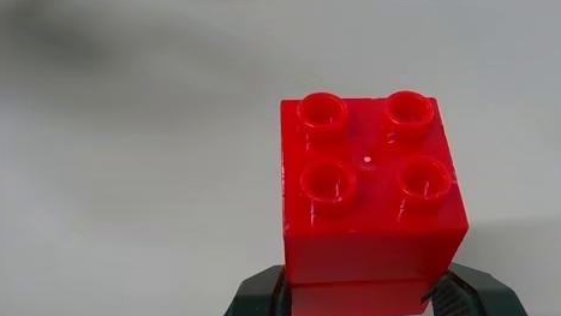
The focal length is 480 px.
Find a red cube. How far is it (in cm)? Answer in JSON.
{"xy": [372, 198], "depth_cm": 8.1}
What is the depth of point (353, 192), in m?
0.077
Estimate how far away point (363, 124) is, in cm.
8.8
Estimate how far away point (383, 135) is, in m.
0.087
